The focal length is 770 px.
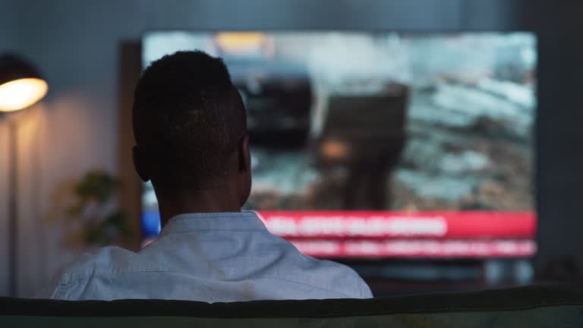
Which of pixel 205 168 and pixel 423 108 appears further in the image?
pixel 423 108

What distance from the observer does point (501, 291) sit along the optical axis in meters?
0.70

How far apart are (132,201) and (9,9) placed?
1.28 metres

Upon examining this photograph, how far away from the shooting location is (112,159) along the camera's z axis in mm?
4250

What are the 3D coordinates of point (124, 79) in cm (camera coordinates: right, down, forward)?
(-92, -47, 423)

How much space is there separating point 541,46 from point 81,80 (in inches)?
101

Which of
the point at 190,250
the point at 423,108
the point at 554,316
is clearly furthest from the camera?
the point at 423,108

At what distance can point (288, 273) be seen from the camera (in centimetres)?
102

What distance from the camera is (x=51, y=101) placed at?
4258mm

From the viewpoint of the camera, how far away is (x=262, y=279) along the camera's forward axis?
3.31 ft

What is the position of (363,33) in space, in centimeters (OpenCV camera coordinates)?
(37, -67, 394)

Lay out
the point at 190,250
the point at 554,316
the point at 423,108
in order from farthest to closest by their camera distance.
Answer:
1. the point at 423,108
2. the point at 190,250
3. the point at 554,316

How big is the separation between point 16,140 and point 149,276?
3.58 metres

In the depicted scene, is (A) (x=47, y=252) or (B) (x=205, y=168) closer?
(B) (x=205, y=168)

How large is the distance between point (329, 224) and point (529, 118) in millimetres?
1170

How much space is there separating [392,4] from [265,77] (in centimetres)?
89

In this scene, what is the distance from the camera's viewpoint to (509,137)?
3.97 metres

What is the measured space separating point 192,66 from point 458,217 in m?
3.02

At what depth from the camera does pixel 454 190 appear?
3.96m

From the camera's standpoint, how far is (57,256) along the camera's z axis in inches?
168

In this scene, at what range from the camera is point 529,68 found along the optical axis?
13.0 feet

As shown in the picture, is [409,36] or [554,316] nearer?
[554,316]

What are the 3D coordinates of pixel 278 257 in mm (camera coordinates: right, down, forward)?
(-17, 127, 1041)
